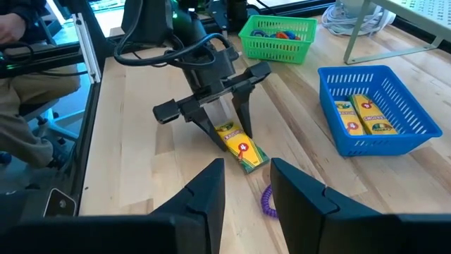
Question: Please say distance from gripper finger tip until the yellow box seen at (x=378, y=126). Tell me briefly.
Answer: 30.2 cm in a straight line.

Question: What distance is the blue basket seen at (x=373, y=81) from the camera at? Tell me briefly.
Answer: About 37.6 cm.

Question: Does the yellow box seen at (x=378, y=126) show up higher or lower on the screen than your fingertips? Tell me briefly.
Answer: The yellow box seen at (x=378, y=126) is higher in the camera image.

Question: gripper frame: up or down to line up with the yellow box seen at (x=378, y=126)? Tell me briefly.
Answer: Move the gripper down.

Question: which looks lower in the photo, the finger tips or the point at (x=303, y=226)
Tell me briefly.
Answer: In the photo, the point at (x=303, y=226) appears lower than the finger tips.

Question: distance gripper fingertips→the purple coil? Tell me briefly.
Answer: About 18.3 cm from the purple coil.

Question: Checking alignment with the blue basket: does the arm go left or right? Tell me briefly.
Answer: Right, I think.

